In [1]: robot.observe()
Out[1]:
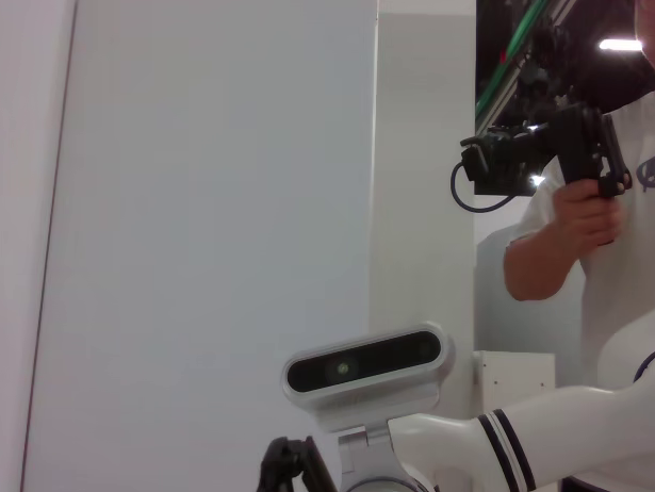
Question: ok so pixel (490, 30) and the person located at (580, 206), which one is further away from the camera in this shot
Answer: pixel (490, 30)

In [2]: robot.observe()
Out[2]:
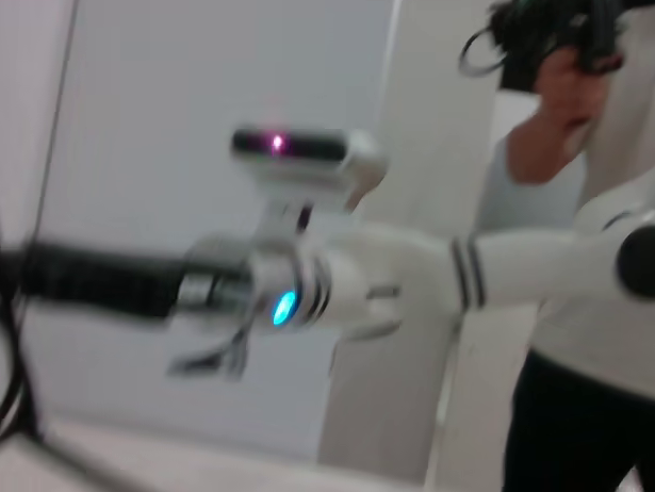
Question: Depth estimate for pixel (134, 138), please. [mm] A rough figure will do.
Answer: 796 mm

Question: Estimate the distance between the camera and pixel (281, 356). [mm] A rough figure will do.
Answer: 805 mm

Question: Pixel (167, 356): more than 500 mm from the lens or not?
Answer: yes

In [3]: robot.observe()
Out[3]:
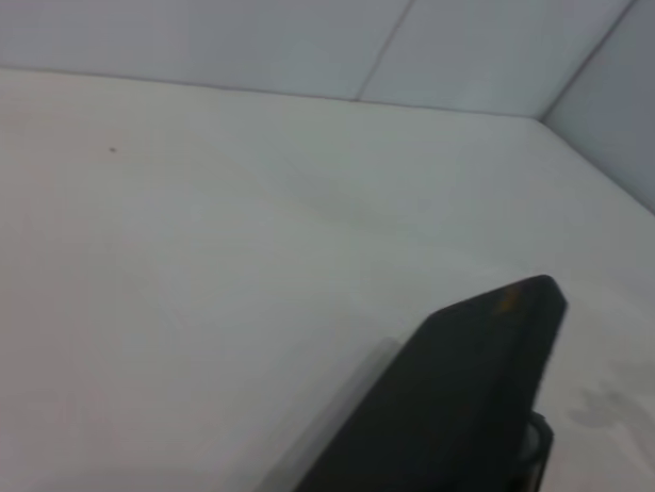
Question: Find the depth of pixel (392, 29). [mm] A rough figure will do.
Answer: 519 mm

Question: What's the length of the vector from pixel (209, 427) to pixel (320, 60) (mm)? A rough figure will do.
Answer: 329 mm

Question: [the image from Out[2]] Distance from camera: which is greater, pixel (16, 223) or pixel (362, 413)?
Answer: pixel (362, 413)

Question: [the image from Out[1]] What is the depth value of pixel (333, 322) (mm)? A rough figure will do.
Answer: 763 mm

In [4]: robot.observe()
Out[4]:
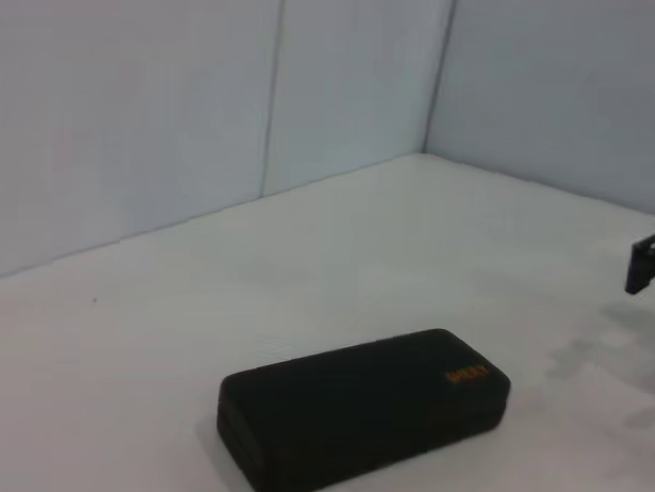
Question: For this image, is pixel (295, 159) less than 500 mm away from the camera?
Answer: no

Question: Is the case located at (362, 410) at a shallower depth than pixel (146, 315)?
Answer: yes

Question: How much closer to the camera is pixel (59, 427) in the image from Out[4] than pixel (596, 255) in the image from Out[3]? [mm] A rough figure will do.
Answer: 243 mm

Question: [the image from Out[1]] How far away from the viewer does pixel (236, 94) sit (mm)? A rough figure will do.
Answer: 812 mm

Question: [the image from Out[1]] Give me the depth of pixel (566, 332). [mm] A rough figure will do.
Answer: 2235 mm

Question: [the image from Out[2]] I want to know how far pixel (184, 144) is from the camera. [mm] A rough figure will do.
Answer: 795 mm

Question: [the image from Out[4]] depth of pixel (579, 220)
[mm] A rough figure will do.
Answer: 783 mm

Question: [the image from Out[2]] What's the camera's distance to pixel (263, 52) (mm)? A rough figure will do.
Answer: 794 mm

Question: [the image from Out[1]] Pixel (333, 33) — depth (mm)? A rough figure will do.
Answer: 827 mm

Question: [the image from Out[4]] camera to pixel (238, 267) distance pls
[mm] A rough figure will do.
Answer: 542 mm

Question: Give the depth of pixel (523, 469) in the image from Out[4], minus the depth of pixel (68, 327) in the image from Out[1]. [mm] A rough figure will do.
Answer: -406 mm

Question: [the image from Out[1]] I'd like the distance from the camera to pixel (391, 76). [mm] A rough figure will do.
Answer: 2025 mm

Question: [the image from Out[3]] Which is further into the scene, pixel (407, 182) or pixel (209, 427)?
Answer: pixel (407, 182)

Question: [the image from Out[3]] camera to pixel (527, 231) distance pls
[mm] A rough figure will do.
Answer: 544 mm

